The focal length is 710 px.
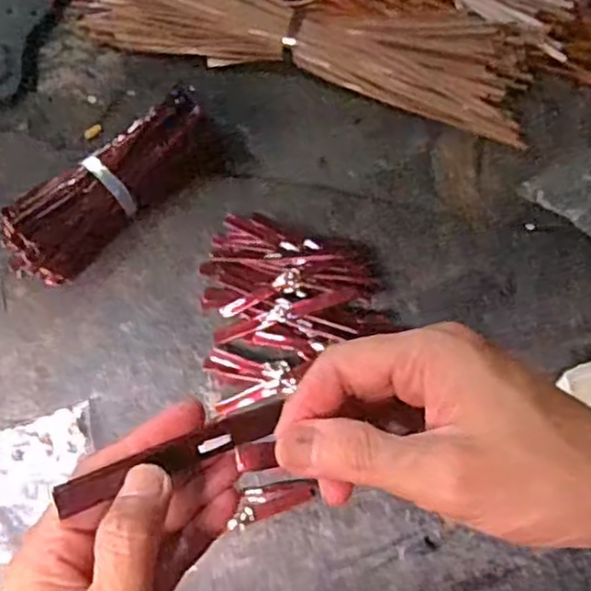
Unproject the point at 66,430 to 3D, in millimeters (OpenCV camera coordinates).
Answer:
(-217, 128, 658)

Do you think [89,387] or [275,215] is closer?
[89,387]

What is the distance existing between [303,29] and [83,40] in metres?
0.29

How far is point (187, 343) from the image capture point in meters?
0.70

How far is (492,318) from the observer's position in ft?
2.33

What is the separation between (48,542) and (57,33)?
82.5 cm

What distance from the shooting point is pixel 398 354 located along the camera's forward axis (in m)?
0.27

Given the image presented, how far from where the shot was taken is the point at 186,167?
77.8 cm

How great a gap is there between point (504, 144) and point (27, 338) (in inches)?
21.76

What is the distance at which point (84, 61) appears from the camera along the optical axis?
2.941 ft

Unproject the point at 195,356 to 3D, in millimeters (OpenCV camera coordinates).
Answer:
(-99, 61, 696)

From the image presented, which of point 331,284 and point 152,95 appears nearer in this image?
point 331,284

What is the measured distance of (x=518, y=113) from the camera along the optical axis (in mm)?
827

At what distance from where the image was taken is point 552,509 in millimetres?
240

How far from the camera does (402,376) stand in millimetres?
268

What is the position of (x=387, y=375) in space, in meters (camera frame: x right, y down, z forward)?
(0.035, 0.031, 0.270)

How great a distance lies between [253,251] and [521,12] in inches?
17.14

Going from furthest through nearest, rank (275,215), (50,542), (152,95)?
(152,95) → (275,215) → (50,542)

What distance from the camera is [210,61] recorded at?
34.15 inches

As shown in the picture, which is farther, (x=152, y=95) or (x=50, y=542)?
(x=152, y=95)

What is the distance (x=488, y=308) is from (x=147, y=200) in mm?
367

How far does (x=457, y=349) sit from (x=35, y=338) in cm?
56.2

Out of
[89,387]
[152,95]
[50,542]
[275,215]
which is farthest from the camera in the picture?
[152,95]
